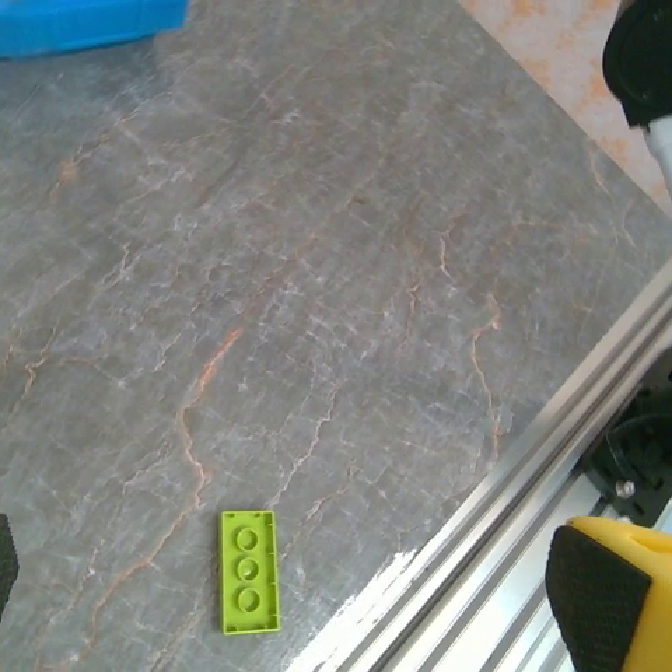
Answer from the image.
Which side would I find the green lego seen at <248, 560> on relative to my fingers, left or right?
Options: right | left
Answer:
left
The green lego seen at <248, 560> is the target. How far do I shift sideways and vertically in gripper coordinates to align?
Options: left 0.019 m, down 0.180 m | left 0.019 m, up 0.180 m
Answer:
left 0.019 m, down 0.180 m
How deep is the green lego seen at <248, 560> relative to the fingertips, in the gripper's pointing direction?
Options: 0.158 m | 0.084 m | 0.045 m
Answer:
0.158 m
